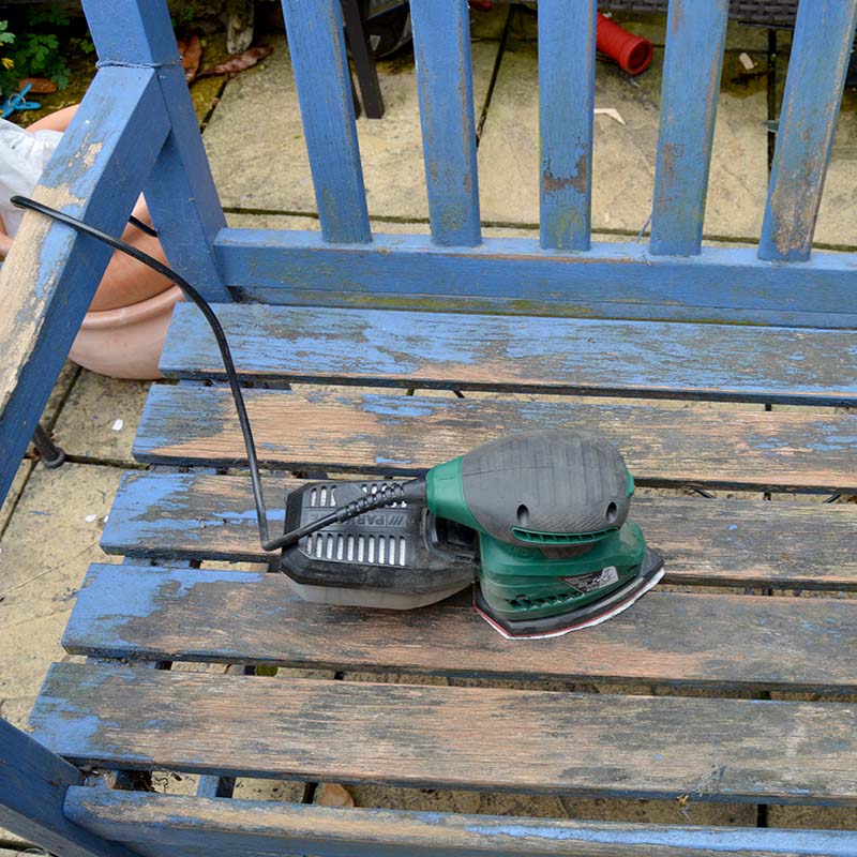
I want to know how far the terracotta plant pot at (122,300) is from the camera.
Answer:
Roughly 1.740 m.
